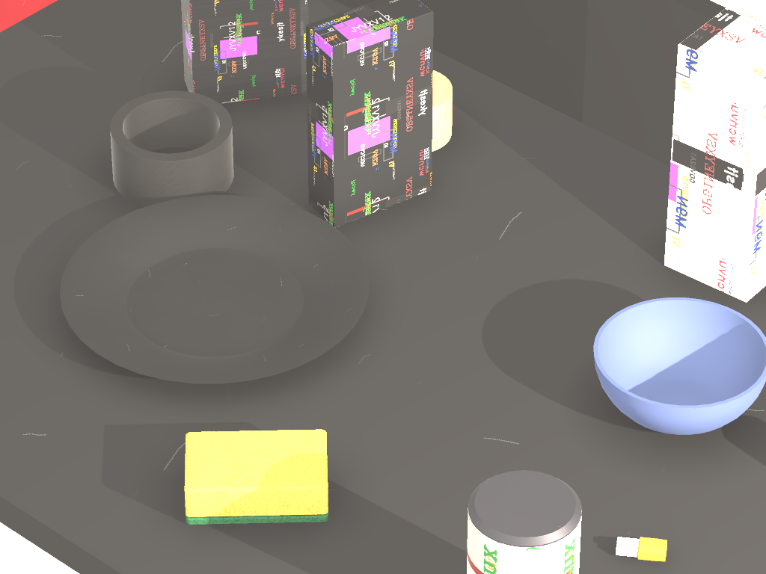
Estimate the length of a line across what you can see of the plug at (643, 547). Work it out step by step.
True span ~ 3.4 cm
Edge pixels: (616, 545), (666, 550)
Apparent span = sqrt((666 - 616)**2 + (550 - 545)**2) = 50 px
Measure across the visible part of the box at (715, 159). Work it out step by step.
True span ~ 21.3 cm
Edge pixels: (715, 16), (715, 288)
Apparent span = 288 - 16 = 272 px
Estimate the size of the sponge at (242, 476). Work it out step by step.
True span ~ 9.8 cm
Edge pixels: (185, 478), (327, 475)
Apparent span = sqrt((327 - 185)**2 + (478 - 475)**2) = 142 px
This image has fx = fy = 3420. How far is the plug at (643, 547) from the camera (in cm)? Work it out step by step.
Distance from the camera = focal length * true span / apparent span = 3420 * 3.4 / 50 = 232.6 cm
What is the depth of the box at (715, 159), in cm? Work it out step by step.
Distance from the camera = focal length * true span / apparent span = 3420 * 21.3 / 272 = 267.8 cm
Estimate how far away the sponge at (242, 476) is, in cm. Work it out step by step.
Distance from the camera = focal length * true span / apparent span = 3420 * 9.8 / 142 = 236.0 cm
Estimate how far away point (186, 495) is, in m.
2.35
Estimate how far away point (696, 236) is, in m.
2.56
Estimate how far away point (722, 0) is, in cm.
357.8
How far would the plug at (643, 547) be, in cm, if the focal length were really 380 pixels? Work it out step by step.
Distance from the camera = focal length * true span / apparent span = 380 * 3.4 / 50 = 25.8 cm
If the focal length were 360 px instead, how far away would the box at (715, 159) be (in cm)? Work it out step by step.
Distance from the camera = focal length * true span / apparent span = 360 * 21.3 / 272 = 28.2 cm
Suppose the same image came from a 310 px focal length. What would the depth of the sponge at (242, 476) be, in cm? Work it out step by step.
Distance from the camera = focal length * true span / apparent span = 310 * 9.8 / 142 = 21.4 cm
